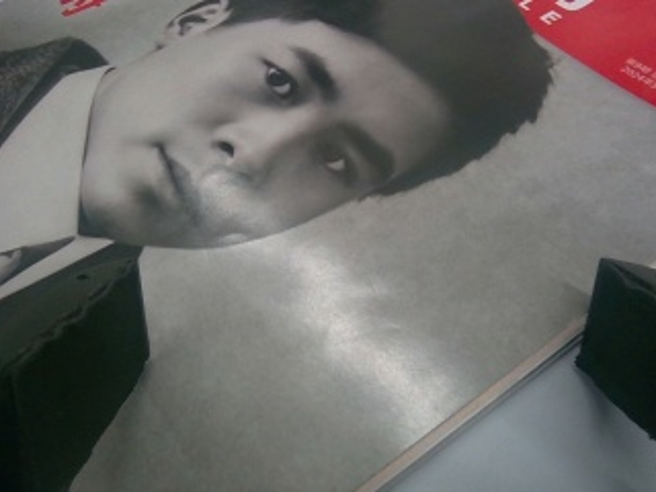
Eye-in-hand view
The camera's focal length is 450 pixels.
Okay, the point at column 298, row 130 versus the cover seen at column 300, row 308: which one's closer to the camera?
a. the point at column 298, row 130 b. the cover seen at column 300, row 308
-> b
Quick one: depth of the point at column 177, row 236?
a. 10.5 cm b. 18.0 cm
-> a
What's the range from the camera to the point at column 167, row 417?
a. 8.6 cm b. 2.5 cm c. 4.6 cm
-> a
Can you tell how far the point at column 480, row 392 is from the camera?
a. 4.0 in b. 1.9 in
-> a
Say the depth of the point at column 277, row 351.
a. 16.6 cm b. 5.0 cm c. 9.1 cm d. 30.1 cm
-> c
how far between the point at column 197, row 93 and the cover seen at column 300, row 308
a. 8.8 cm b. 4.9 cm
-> a
